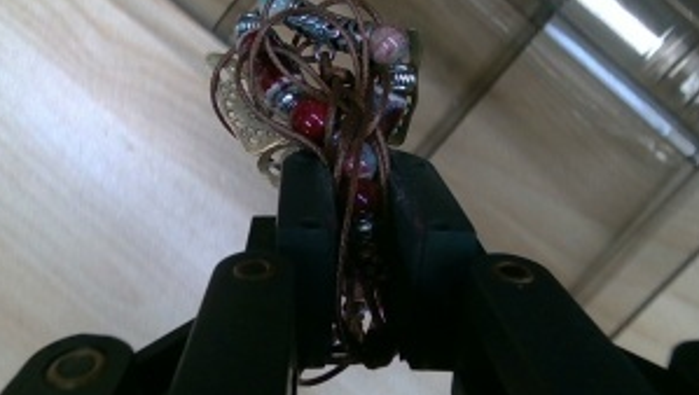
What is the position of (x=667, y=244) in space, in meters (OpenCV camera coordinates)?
(0.107, 0.016, 0.180)

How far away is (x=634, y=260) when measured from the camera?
0.181 metres

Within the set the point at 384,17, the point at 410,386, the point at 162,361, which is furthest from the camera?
the point at 410,386

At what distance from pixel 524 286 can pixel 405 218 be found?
0.83 inches

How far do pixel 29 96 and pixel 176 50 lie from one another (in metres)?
0.052

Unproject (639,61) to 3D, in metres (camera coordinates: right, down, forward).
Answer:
(0.093, -0.044, 0.168)

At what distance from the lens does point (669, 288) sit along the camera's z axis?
0.183 meters

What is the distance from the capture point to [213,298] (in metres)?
0.065

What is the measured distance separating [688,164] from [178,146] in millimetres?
169

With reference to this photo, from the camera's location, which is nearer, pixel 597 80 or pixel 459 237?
pixel 459 237

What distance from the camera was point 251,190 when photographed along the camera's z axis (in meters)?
0.168

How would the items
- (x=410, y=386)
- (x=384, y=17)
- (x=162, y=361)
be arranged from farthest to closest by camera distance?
1. (x=410, y=386)
2. (x=384, y=17)
3. (x=162, y=361)

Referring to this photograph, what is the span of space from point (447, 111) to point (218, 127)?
75mm

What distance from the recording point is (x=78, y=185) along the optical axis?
16.4 centimetres

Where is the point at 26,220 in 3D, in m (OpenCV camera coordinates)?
(-0.110, 0.008, 0.165)

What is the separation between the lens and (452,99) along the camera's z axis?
0.167 m

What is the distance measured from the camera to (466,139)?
0.557ft

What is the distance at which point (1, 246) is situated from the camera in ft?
0.545

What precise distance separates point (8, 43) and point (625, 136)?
205 millimetres

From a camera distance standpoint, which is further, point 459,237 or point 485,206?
point 485,206

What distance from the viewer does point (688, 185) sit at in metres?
0.177

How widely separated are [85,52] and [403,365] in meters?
0.151

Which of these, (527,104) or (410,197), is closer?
(410,197)
